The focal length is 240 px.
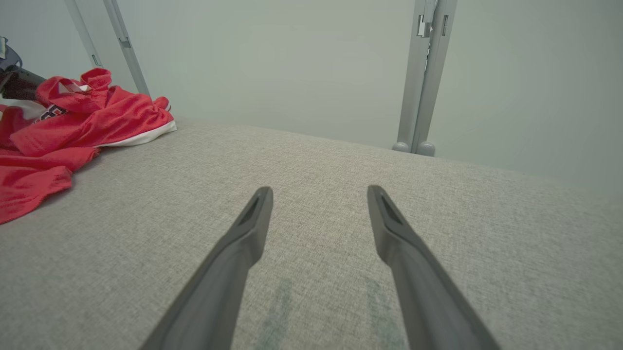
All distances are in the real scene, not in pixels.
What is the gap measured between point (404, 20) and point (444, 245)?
1.479 ft

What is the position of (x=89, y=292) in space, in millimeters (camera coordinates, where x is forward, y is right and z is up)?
(127, -123, -66)

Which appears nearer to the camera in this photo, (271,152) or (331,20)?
(271,152)

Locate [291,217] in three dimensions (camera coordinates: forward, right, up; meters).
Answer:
(0.168, -0.014, -0.030)

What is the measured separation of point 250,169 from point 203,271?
171 millimetres

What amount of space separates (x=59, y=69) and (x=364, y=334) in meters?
1.033

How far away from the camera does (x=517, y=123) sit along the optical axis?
44.5 centimetres

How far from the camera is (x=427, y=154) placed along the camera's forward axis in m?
0.537

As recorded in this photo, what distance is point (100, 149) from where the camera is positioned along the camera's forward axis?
0.282 m

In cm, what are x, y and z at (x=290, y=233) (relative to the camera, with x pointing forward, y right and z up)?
(15.5, -1.4, -3.8)

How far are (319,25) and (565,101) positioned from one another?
47.8 centimetres

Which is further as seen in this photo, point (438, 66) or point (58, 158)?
point (438, 66)

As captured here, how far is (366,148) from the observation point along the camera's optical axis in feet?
0.941

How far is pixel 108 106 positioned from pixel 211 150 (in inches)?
6.83

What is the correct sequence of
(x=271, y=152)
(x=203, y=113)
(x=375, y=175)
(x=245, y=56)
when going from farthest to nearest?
(x=203, y=113), (x=245, y=56), (x=271, y=152), (x=375, y=175)

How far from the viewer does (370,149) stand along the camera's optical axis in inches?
11.13

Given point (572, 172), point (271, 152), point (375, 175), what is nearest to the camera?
point (375, 175)

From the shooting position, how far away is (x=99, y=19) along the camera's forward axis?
72.3 cm

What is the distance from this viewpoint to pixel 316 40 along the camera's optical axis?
1.724 ft

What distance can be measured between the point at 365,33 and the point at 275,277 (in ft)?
1.646

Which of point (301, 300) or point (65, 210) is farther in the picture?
point (65, 210)

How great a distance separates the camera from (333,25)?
49.5cm

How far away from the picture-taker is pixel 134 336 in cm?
10.7
